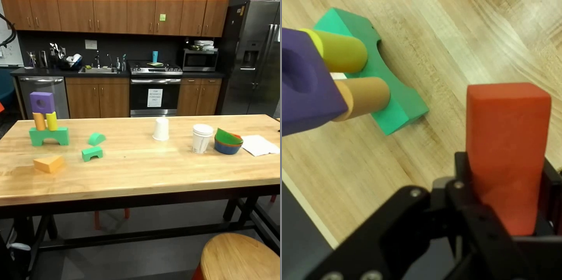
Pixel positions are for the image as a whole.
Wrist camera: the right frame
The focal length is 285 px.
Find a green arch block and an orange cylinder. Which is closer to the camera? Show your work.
Green arch block: pixel (399, 93), depth ~ 34.0 cm
Orange cylinder: pixel (368, 95), depth ~ 27.7 cm
Comparison: 27.7 < 34.0
Answer: orange cylinder
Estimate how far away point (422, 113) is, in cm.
37.6
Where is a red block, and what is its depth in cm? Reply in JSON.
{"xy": [507, 131], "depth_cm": 13.6}
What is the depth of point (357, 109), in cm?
26.0
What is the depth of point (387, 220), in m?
0.10
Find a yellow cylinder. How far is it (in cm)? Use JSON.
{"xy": [345, 53], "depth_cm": 27.9}
